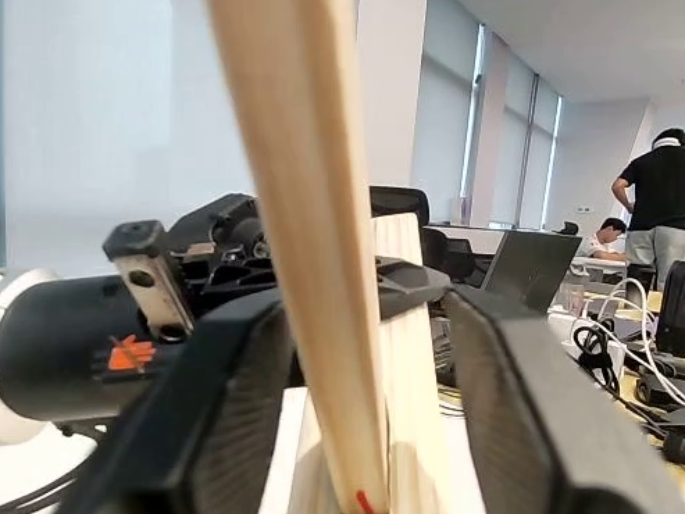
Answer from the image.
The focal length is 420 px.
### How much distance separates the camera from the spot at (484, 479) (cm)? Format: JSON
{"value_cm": 7.5}

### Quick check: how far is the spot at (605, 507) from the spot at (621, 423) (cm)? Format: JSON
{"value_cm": 1.3}

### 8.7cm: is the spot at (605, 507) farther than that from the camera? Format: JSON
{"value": false}

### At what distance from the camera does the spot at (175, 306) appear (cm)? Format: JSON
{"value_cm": 14.1}

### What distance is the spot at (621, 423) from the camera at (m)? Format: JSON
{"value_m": 0.053}

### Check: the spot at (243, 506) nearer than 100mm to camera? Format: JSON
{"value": true}

